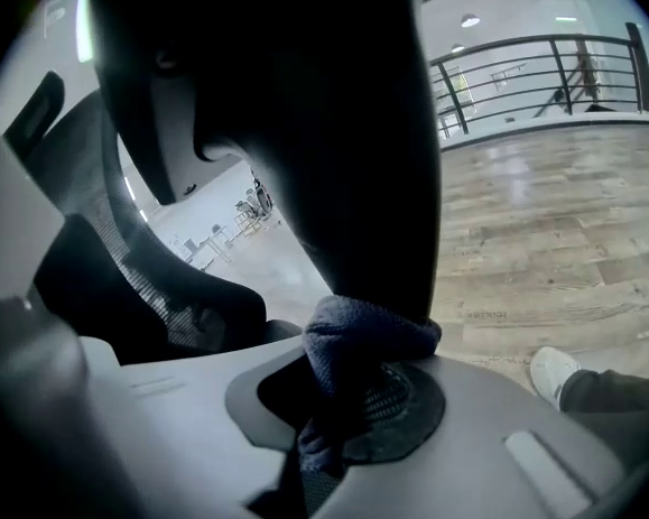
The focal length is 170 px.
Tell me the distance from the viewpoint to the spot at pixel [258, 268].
6.9 feet
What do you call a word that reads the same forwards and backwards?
A word that reads the same in both directions is called a palindrome.
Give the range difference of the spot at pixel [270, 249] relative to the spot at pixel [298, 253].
2.4 feet
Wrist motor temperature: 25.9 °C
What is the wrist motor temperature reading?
25.9 °C
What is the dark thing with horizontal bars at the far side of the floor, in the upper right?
It is a railing.
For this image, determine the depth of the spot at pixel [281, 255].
6.5 feet
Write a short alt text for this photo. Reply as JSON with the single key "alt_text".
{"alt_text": "Wide-angle indoor view of a gripper with dark blue fabric, a black office chair on the left and a wood-look floor on the right."}
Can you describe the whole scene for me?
This is a wide-angle indoor view, with a large dark shape coming down the middle and a bunched dark blue cloth at its lower end. A black mesh-backed chair is on the left, and a wood-look floor stretches away on the right towards a dark railing. Someone's leg and light-coloured shoe show at the right edge.
